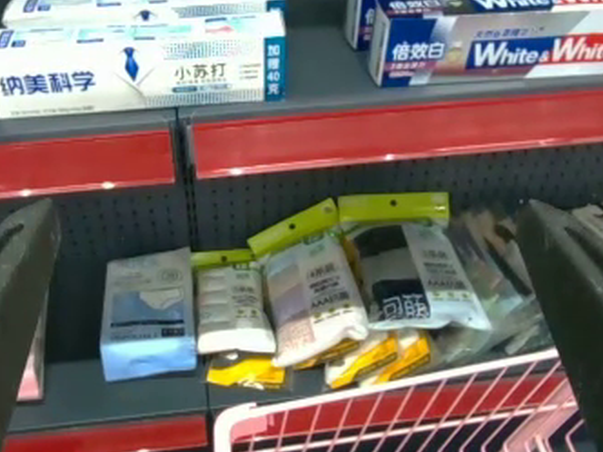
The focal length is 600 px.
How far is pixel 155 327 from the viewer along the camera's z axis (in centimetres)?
74.5

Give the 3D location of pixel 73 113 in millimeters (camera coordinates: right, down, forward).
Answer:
(-168, -83, 428)

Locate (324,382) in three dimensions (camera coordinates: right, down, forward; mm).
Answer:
(27, 199, 767)

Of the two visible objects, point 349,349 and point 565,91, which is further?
point 349,349

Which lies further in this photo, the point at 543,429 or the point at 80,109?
the point at 543,429

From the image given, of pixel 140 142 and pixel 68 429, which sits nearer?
pixel 140 142

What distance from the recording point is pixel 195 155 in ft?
1.414

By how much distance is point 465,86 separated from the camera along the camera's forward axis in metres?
0.485

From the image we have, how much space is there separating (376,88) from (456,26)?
70 mm

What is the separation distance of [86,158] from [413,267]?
490mm

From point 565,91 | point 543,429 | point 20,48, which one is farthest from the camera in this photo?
point 543,429

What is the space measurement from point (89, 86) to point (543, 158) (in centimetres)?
73.0

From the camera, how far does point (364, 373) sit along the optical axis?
74.7 centimetres

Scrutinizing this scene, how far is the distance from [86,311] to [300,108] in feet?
1.695

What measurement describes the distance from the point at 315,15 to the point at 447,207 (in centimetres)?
39.5

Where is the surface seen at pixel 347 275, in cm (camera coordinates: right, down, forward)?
(5.9, 6.5, 80.5)

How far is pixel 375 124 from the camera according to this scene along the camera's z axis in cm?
45.7

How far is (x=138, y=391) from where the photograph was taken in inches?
28.84

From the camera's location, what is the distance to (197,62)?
420 mm

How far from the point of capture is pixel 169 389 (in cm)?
73.6

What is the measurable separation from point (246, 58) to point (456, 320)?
44.9cm

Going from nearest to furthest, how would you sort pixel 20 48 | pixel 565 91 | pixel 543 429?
pixel 20 48 → pixel 565 91 → pixel 543 429

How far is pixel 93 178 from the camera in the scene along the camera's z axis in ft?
1.391
